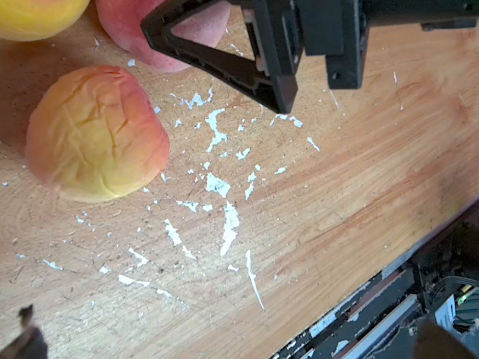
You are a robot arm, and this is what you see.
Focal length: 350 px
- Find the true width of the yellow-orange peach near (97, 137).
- 6.7 cm
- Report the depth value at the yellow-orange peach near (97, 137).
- 16.6 cm
